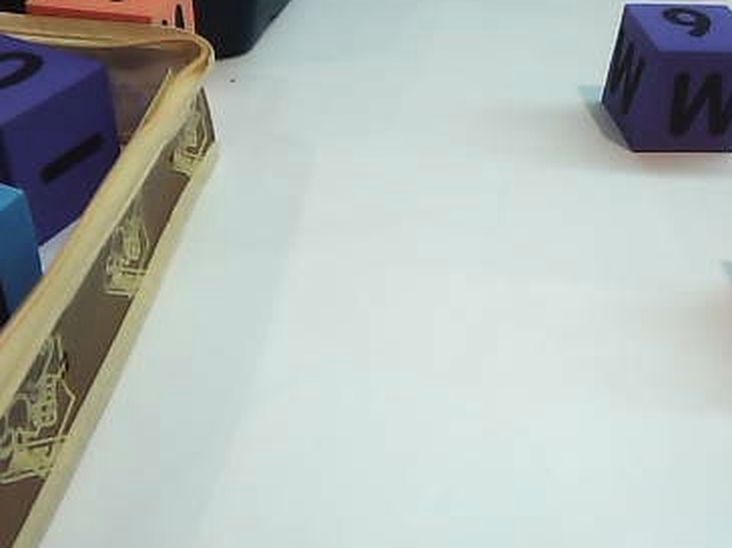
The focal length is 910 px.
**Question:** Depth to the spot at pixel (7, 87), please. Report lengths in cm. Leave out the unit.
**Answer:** 31.4

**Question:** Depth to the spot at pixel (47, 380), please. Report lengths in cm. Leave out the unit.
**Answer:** 24.3

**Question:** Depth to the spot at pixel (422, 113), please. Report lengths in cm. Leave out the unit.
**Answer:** 42.5

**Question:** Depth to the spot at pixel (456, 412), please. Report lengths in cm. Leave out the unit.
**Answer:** 27.7

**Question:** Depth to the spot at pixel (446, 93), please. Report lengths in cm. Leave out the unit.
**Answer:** 44.1

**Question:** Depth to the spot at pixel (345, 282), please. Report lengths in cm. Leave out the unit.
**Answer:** 32.3

